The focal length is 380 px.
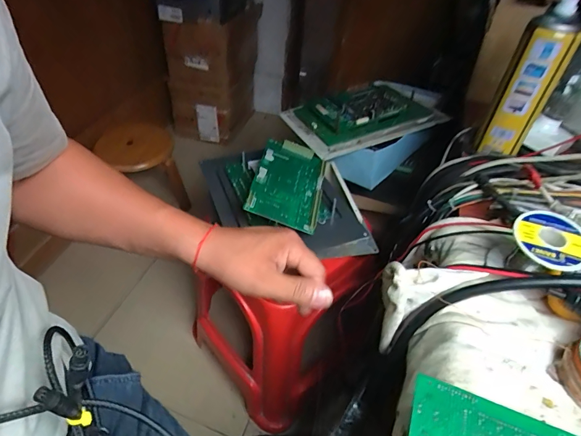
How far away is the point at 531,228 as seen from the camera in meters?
0.380

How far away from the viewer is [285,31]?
67.43 inches

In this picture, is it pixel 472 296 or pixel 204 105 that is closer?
pixel 472 296

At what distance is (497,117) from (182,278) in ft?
2.488

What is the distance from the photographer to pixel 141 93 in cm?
173.6

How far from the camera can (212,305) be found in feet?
3.212

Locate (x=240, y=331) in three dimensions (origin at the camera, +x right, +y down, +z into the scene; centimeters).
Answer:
(-13.1, 29.3, 96.7)

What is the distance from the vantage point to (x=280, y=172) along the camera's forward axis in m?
0.658

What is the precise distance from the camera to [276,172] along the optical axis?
25.68 inches

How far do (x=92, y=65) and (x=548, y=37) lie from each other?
1.874 m

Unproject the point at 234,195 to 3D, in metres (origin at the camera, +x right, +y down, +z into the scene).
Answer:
(-0.106, -0.042, 0.703)

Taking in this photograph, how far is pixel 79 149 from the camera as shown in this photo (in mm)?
357

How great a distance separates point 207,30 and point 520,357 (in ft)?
4.385

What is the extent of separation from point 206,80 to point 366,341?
1135 millimetres

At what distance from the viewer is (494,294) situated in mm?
397

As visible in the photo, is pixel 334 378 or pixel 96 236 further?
pixel 334 378

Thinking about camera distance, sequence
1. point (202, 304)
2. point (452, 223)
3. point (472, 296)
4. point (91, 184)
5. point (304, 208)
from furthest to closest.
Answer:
point (202, 304)
point (304, 208)
point (452, 223)
point (472, 296)
point (91, 184)

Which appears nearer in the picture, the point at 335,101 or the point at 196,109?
the point at 335,101

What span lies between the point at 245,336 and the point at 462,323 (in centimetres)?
67.9

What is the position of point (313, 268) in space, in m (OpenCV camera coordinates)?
(0.021, 0.047, 0.358)

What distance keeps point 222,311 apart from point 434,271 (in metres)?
0.675

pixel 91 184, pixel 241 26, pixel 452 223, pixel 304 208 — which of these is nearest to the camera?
pixel 91 184

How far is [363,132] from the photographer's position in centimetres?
78.0
